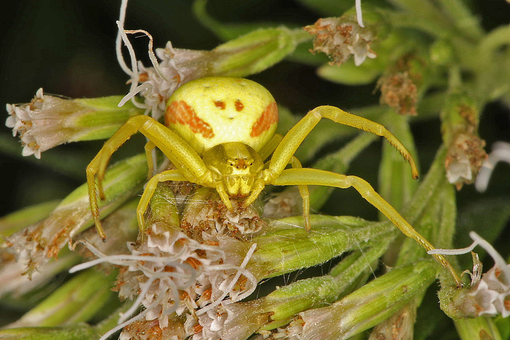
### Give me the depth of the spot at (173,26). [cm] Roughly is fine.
6 centimeters

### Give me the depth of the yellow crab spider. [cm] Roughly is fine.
5 centimeters

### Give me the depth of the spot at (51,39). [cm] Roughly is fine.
6 centimeters

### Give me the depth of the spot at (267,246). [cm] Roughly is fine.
4 centimeters

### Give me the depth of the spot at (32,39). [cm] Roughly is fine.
6 centimeters

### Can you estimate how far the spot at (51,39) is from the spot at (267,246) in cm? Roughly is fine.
3 centimeters

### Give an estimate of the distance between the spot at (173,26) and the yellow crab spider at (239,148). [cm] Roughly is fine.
2 centimeters

